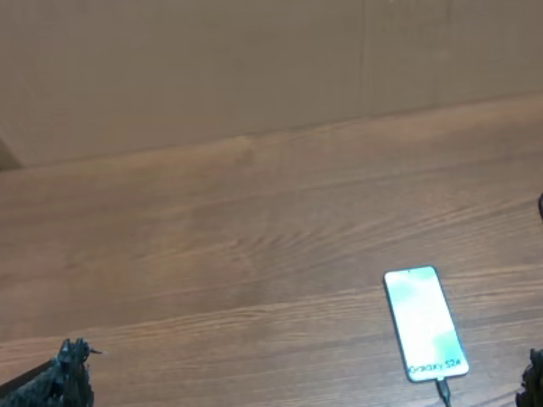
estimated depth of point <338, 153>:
0.836 metres
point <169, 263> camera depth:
0.726 metres
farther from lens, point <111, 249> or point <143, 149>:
point <143, 149>
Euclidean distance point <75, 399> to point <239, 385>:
0.522 metres
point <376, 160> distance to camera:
0.810 metres
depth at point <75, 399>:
0.093 metres
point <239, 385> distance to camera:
0.578 metres
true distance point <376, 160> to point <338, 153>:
0.071 metres
